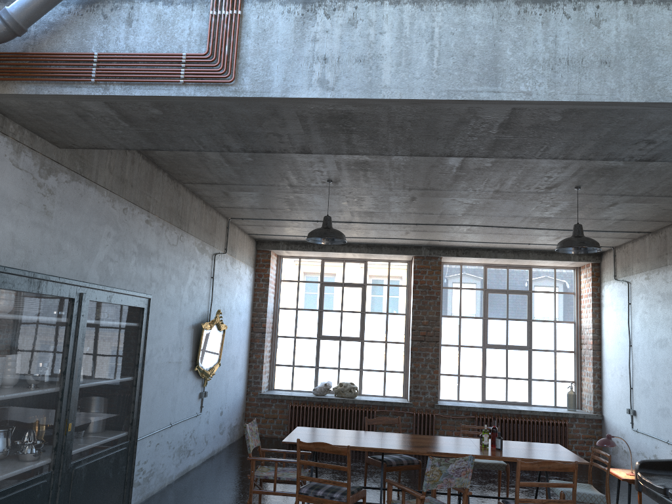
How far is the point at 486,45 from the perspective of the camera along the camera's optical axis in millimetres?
3482

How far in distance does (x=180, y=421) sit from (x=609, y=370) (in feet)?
25.0

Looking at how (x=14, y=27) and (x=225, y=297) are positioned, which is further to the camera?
(x=225, y=297)

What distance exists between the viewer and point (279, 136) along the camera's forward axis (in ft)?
14.0

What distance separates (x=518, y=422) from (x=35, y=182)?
938 cm

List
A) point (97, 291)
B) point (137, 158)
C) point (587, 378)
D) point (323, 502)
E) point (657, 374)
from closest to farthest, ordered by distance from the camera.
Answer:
point (97, 291) < point (323, 502) < point (137, 158) < point (657, 374) < point (587, 378)

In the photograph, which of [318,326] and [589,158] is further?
[318,326]

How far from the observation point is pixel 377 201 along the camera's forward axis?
8097mm

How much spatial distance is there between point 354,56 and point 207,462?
7292mm

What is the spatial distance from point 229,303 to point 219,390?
1466 mm

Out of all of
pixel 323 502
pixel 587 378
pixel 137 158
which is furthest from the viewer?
pixel 587 378

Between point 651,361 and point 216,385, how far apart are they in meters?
6.86

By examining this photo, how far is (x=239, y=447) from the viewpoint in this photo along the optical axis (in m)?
10.2

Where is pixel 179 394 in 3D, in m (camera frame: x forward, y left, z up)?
(7.83, 2.11, -1.91)

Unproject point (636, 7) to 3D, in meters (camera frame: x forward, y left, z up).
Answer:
(3.43, -1.77, 1.44)

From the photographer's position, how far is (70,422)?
402cm

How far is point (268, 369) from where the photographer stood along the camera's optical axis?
1218cm

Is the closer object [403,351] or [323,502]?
[323,502]

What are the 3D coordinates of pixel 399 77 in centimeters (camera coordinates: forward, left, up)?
(350, -38, 105)

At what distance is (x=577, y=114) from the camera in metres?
3.57

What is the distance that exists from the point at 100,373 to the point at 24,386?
94 centimetres

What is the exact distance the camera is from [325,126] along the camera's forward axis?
3997 millimetres

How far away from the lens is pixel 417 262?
11.7 m
